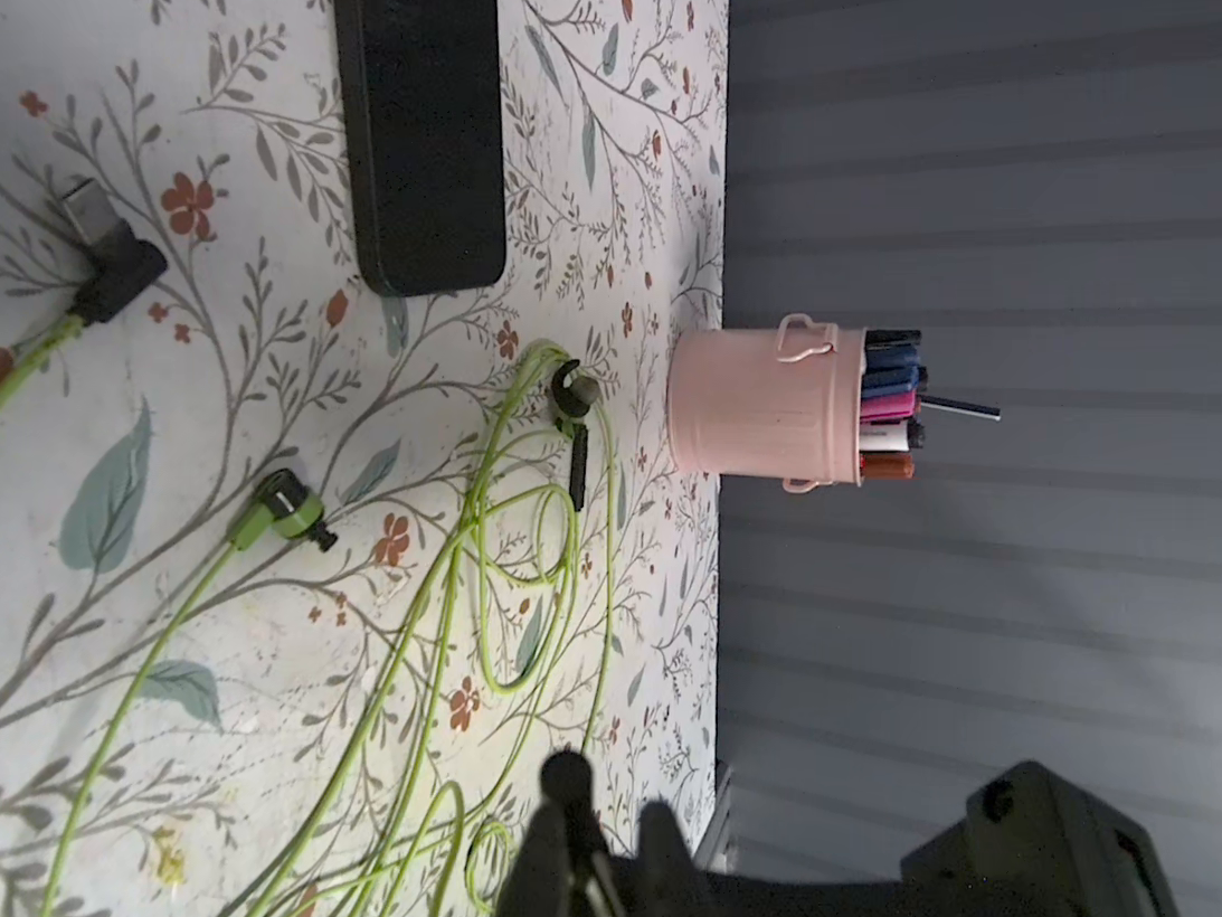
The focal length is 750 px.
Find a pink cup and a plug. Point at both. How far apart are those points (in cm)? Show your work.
Pink cup: at (759, 394), depth ≈ 45.3 cm
Plug: at (125, 258), depth ≈ 14.1 cm
Offset in the image plane ≈ 18.7 cm
Depth offset = 45.3 - 14.1 = 31.2 cm
Total distance = √(offset in the image plane² + depth offset²) = √(18.7² + 31.2²) = 36.4 cm
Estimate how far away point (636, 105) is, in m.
0.406
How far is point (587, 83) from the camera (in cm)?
34.5
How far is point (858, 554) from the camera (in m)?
0.632
